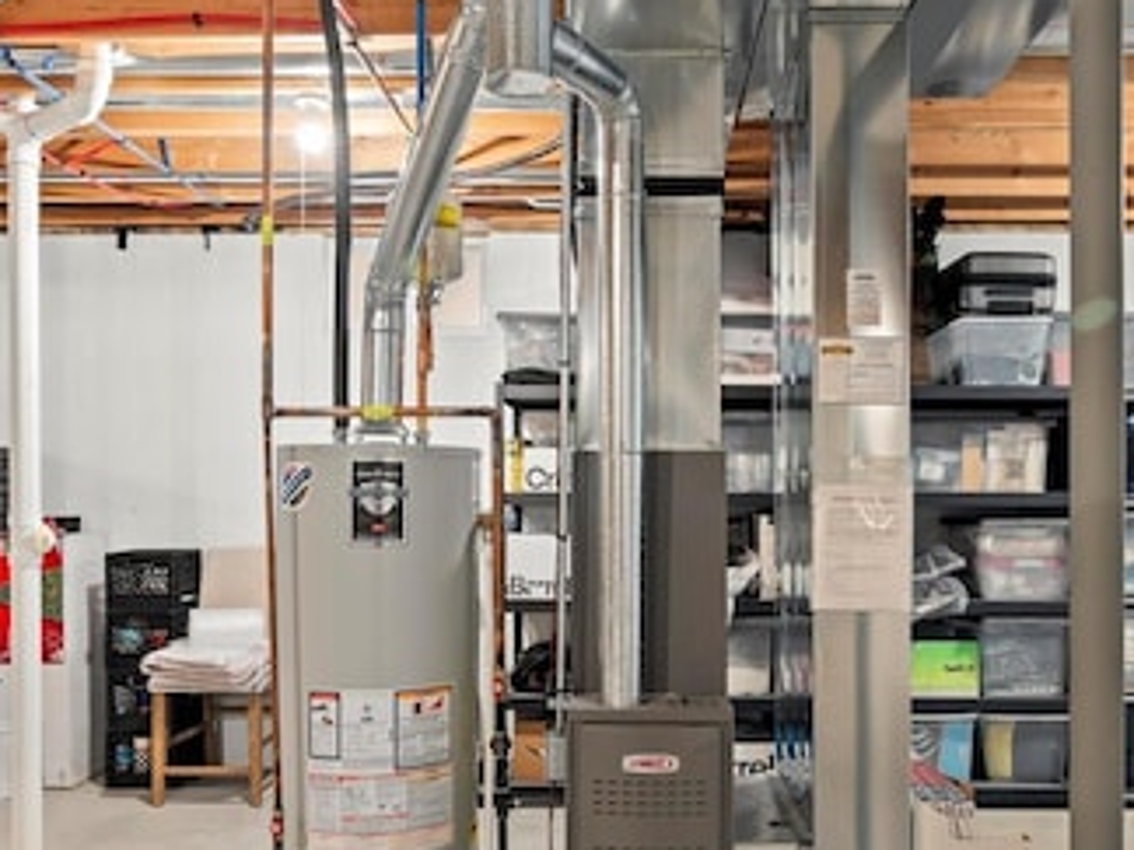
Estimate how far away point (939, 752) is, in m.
4.96
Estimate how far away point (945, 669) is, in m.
4.98
